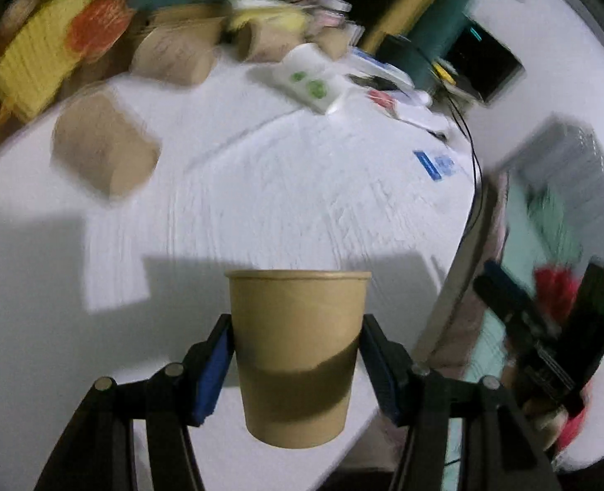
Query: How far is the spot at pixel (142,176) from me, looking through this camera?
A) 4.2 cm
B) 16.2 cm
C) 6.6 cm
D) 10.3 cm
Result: B
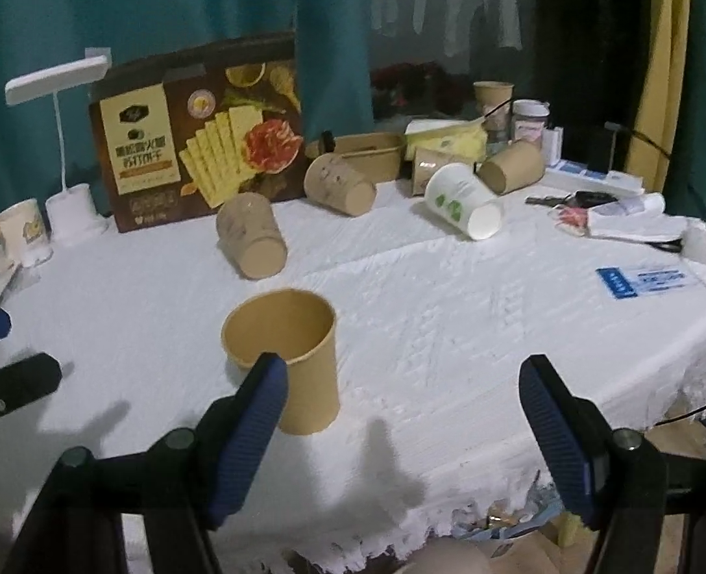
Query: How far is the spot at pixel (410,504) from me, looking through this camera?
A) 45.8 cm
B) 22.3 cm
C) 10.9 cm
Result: B
